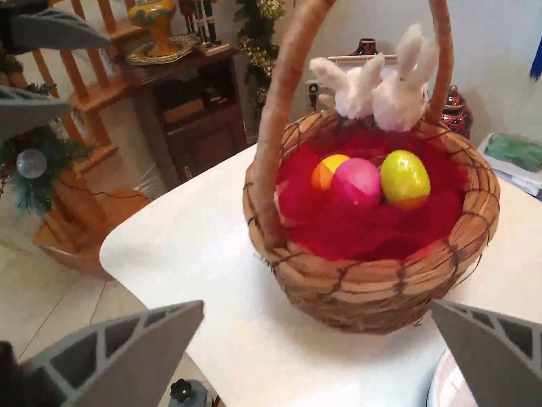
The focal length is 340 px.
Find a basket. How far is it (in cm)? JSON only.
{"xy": [350, 294], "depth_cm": 23.0}
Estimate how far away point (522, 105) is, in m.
1.34
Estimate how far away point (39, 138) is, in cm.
79.1
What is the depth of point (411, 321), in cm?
31.4
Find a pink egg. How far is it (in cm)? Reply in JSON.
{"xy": [357, 178], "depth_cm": 25.8}
